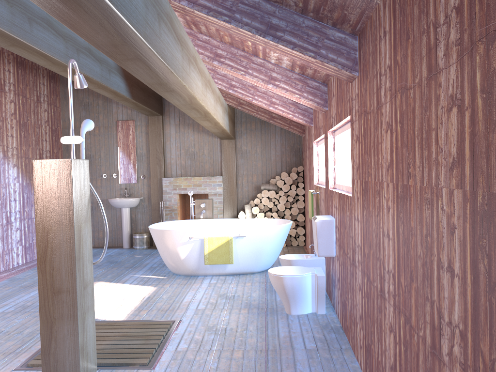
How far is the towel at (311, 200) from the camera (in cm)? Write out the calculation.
Edges: (311, 189), (310, 218)
Actual span ≈ 36.3 cm
Span in the image = √((311 - 310)² + (218 - 189)²) = 29 px
Focal length ≈ 430 px
Distance = focal length × actual span / span in the image = 430 × 36.3 / 29 = 538.2 cm
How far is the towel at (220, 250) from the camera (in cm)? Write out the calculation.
Edges: (204, 250), (233, 250)
Actual span ≈ 36.7 cm
Span in the image = 233 - 204 = 29 px
Distance = focal length × actual span / span in the image = 430 × 36.7 / 29 = 544.2 cm
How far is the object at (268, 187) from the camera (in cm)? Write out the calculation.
Edges: (260, 187), (278, 188)
Actual span ≈ 31.7 cm
Span in the image = √((278 - 260)² + (188 - 187)²) = 18 px
Distance = focal length × actual span / span in the image = 430 × 31.7 / 18 = 757.3 cm
